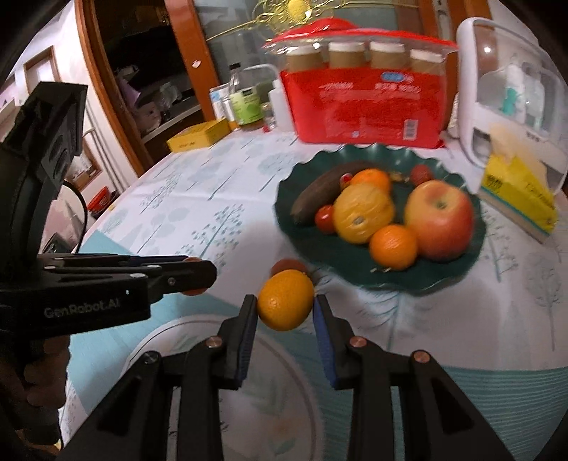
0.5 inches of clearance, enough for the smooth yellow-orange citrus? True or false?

False

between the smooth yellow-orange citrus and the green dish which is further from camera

The green dish

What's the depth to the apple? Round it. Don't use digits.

Five inches

